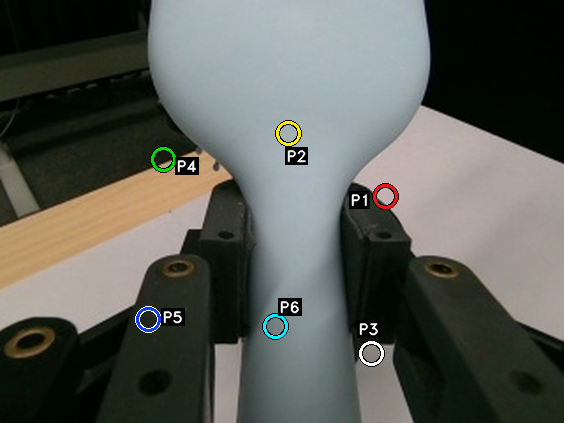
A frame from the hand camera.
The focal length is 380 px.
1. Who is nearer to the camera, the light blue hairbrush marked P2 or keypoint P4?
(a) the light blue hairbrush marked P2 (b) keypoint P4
a
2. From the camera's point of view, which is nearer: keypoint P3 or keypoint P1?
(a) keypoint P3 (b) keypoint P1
a
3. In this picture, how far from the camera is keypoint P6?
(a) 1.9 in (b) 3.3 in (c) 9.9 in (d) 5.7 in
b
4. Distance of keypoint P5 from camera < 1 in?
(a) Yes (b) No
b
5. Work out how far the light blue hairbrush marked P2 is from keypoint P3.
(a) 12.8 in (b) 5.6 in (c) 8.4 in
c
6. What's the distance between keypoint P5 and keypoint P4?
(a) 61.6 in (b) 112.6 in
a
